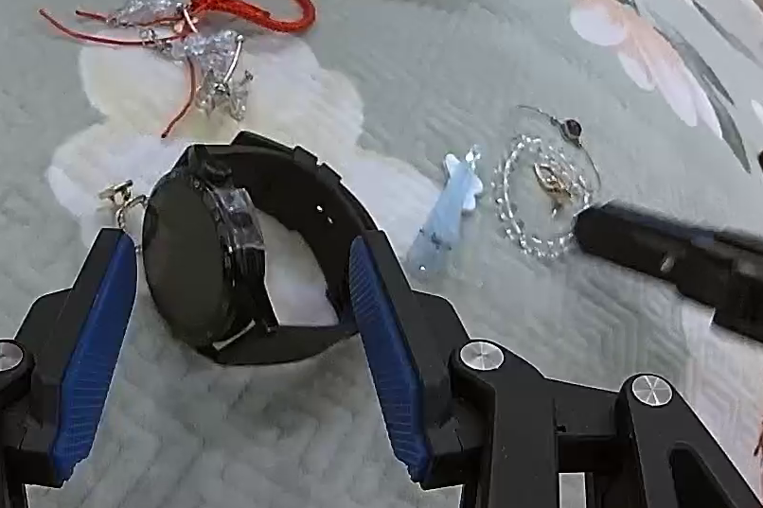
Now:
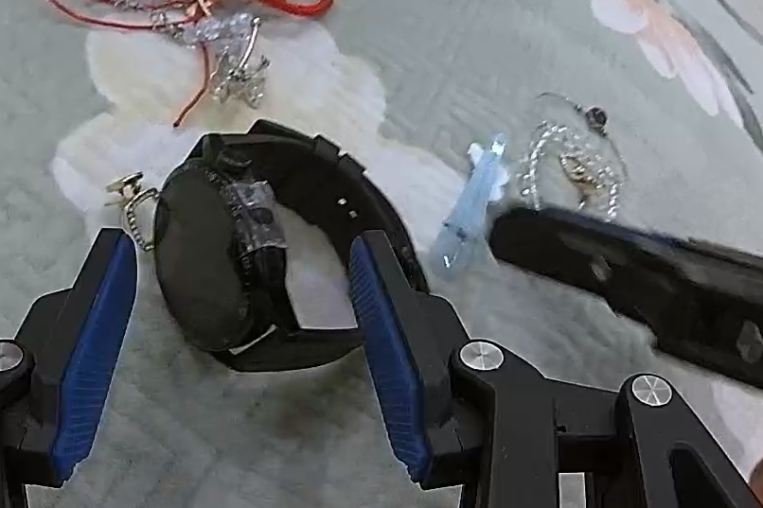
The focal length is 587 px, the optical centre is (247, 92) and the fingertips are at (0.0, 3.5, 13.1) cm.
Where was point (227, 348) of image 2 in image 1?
[211, 343]
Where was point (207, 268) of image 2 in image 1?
[194, 269]
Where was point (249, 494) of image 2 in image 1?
[233, 481]
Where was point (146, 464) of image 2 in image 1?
[135, 452]
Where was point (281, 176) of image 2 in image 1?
[263, 184]
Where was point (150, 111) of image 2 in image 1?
[141, 122]
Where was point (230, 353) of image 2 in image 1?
[213, 347]
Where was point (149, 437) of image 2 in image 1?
[138, 427]
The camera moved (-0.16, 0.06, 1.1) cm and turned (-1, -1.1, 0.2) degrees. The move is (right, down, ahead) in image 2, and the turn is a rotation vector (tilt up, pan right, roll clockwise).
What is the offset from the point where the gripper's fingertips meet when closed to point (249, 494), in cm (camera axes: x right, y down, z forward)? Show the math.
Match in image 1: (233, 481)
Lens distortion: too large to triangulate
Depth ≈ 11.3 cm
Right of the camera ≈ 0.0 cm
Down from the camera ≈ 9.3 cm
Offset = (right, down, depth) − fingertips = (0.0, 9.3, 11.3) − (0.0, 3.5, 13.1) = (0.0, 5.8, -1.8) cm
Would closing now pinch that exact spot? no
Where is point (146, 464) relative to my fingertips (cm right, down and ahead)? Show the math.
Match in image 1: (135, 452)
Lens distortion: too large to triangulate
Depth ≈ 11.1 cm
Right of the camera ≈ -2.3 cm
Down from the camera ≈ 8.4 cm
Offset = (right, down, depth) − fingertips = (-2.3, 8.4, 11.1) − (0.0, 3.5, 13.1) = (-2.3, 4.9, -2.0) cm
Would closing now pinch that exact spot? no
